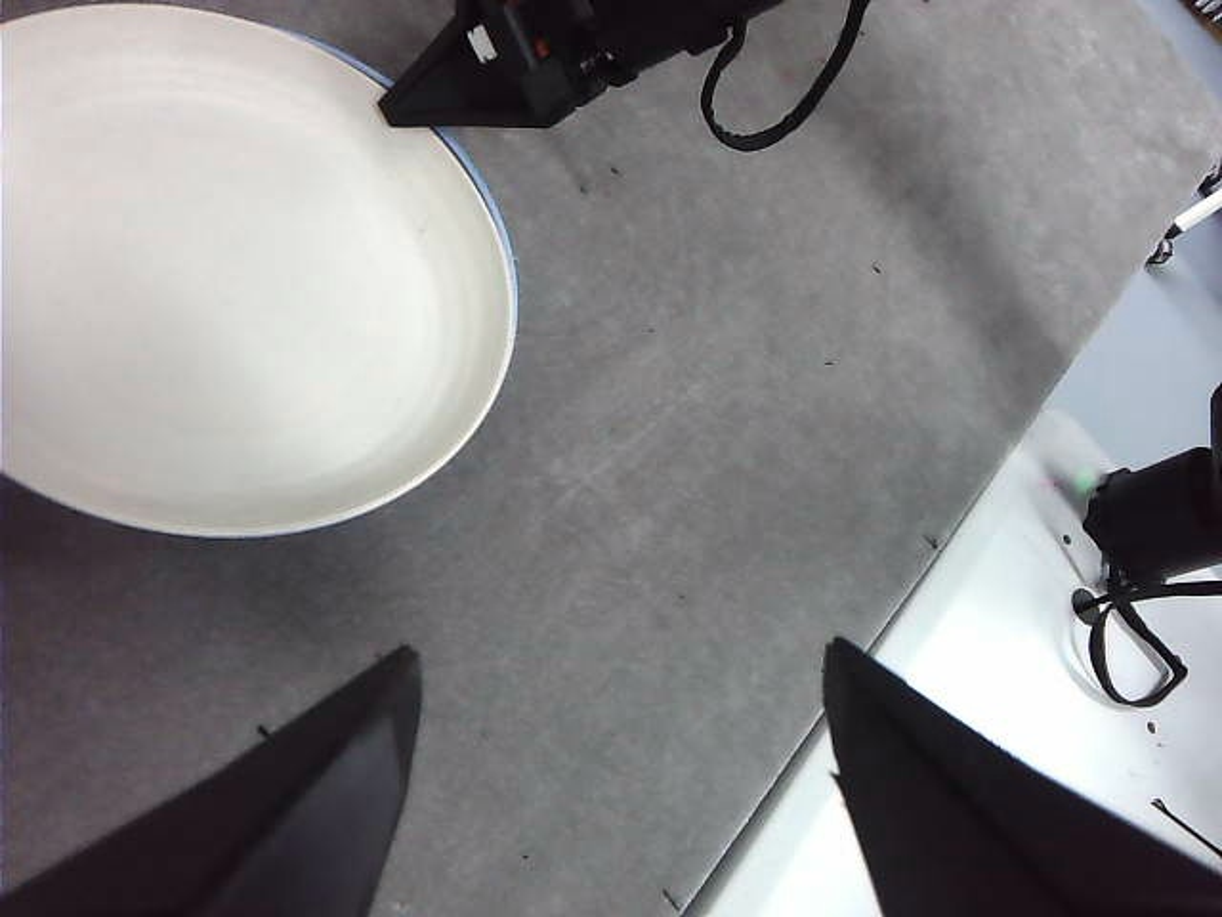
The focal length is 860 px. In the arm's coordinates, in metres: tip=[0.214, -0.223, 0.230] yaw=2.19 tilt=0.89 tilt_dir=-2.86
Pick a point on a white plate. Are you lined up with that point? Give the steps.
White plate: pixel (260, 295)
Going straight down, the gripper lands at: (399, 803)
Error right in the picture ≈ -0.072 m
Error up in the picture ≈ 0.158 m
Picture right, in the arm's axes = (cos(yaw), sin(yaw)) = (cos(2.19), sin(2.19)) = (-0.580, 0.814)
Picture up, in the arm's axes = (-sin(yaw), cos(yaw)) = (-0.814, -0.580)
Move = error right · picture right + error up · picture up = -0.072 · (-0.580, 0.814) + 0.158 · (-0.814, -0.580) = (-0.087, -0.150) m
Goal = tip + move = (0.214, -0.223) + (-0.087, -0.150) = (0.127, -0.373) m
Length of the move = √((-0.087)² + (-0.150)²) = 0.173 m
Lined up (within 0.02 m)? 0.173 ≥ 0.02, so no
